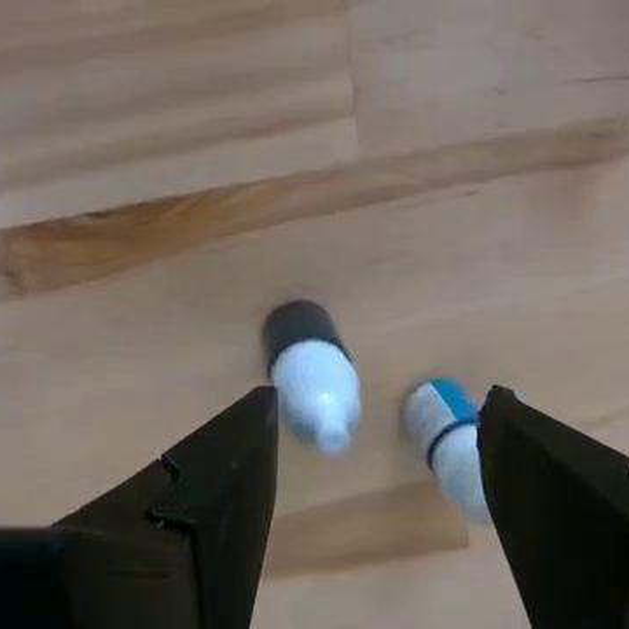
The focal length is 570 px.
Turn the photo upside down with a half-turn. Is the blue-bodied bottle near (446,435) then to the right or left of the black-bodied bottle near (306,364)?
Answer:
Left
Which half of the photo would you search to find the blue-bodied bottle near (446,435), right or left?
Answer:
Right
